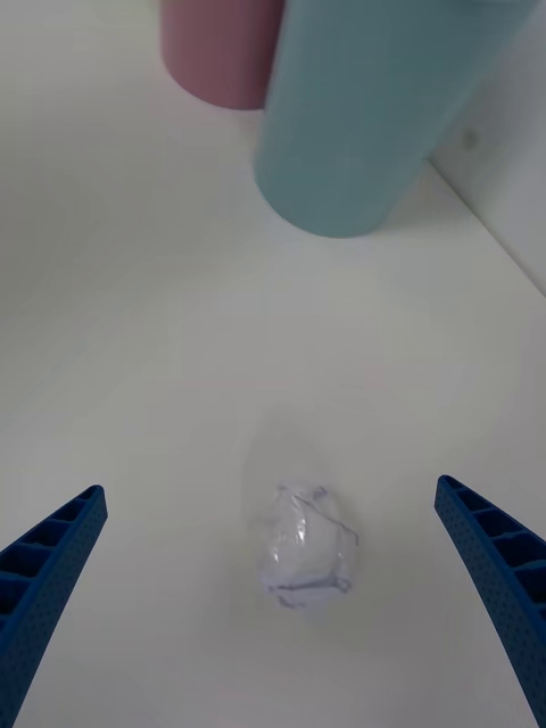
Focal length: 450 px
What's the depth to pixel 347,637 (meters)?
I'd estimate 0.315 meters.

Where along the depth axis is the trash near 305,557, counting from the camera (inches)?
Roughly 10.5 inches.

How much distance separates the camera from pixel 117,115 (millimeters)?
About 420 millimeters.

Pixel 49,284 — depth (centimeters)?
The depth is 35.2 centimeters.

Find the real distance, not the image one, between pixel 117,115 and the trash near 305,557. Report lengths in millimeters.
My estimate is 420 millimeters.

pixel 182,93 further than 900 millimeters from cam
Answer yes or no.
No

